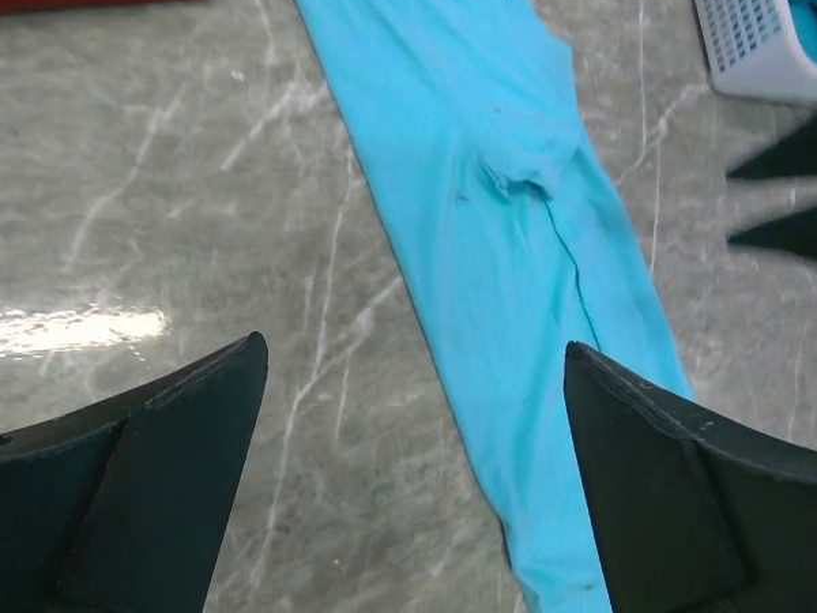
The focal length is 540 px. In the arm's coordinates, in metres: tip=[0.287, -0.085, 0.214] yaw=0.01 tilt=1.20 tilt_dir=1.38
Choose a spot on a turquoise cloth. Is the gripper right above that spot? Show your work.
Turquoise cloth: at (504, 214)
Spot straight below the gripper: (275, 394)
Offset right in the picture ≈ 0.159 m
Offset up in the picture ≈ 0.144 m
Picture right, in the arm's axes = (cos(yaw), sin(yaw)) = (cos(0.01), sin(0.01)) = (1.000, 0.010)
Picture up, in the arm's axes = (-sin(yaw), cos(yaw)) = (-0.010, 1.000)
Move = offset right × picture right + offset up × picture up = 0.159 × (1.000, 0.010) + 0.144 × (-0.010, 1.000) = (0.158, 0.146) m
Target = tip + move = (0.287, -0.085) + (0.158, 0.146) = (0.445, 0.061) m
Length of the move = √(0.158² + 0.146²) = 0.215 m
Lined up (within 0.02 m)? 0.215 ≥ 0.02, so no
